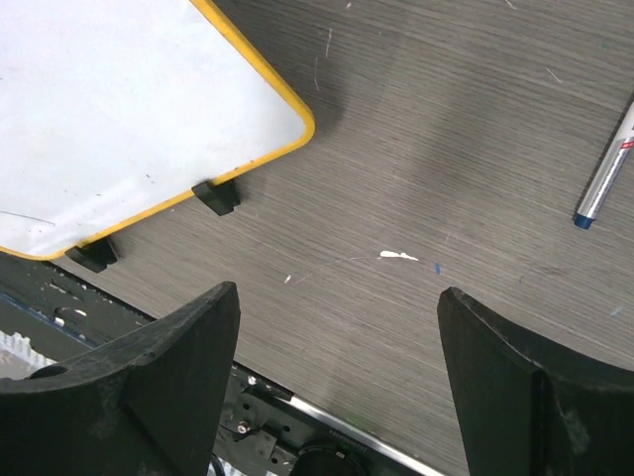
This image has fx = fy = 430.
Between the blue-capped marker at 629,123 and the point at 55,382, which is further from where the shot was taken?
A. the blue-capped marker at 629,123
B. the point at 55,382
A.
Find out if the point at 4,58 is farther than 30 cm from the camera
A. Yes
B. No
B.
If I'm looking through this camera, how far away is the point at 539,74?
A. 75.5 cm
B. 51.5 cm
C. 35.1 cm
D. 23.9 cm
D.
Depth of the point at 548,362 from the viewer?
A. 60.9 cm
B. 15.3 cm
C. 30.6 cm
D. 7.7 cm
D.
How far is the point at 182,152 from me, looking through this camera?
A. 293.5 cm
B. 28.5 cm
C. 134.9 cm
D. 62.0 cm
B.
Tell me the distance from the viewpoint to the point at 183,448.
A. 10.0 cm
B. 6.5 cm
A.
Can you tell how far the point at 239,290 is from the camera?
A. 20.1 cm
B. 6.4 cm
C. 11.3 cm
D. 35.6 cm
D.
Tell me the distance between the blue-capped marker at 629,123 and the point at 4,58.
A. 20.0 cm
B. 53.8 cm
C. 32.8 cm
C.
